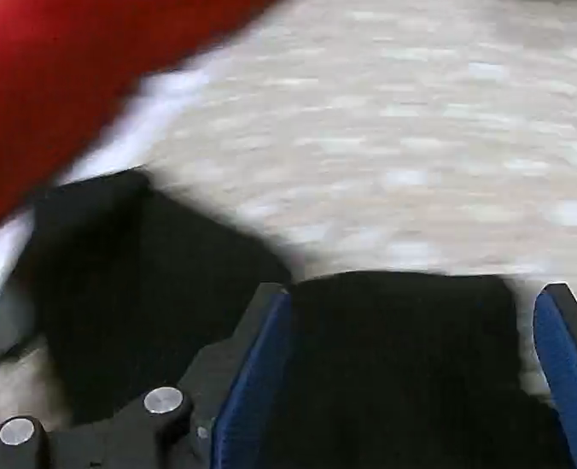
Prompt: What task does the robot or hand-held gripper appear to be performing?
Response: It appears to be handling a piece of dark fabric, possibly a garment.

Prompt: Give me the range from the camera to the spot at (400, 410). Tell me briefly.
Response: 17.4 centimetres.

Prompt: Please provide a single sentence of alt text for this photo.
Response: A gripper with blue-lined fingers is positioned over dark fabric on a pale, mottled surface, with a red area in the upper left corner.

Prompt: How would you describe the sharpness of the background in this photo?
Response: Blurry and lacking fine detail.

